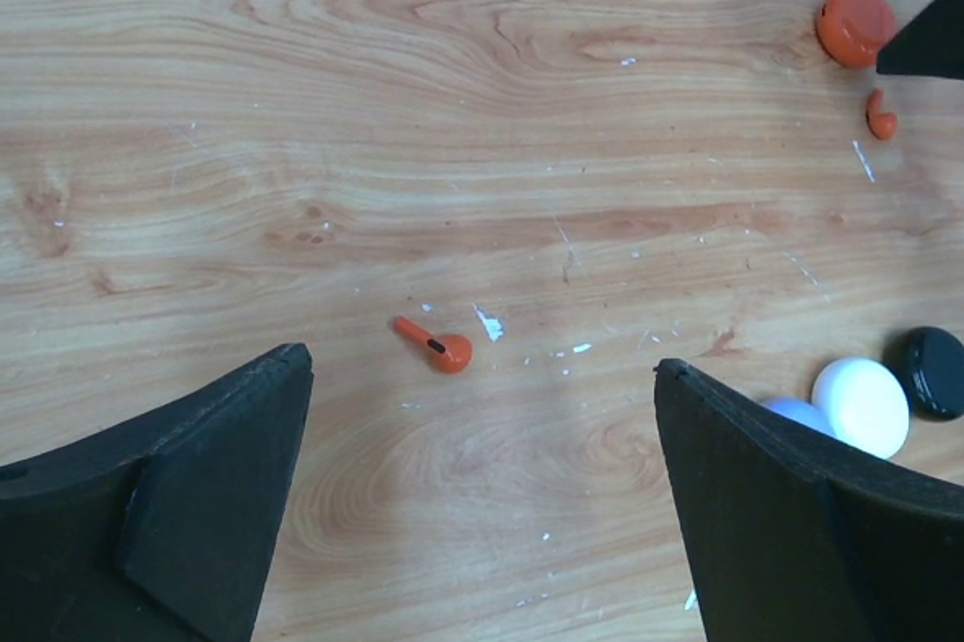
Question: Measure the gap from the fingertips to the orange earbud at 883,124.
A. 475 millimeters
B. 338 millimeters
Answer: B.

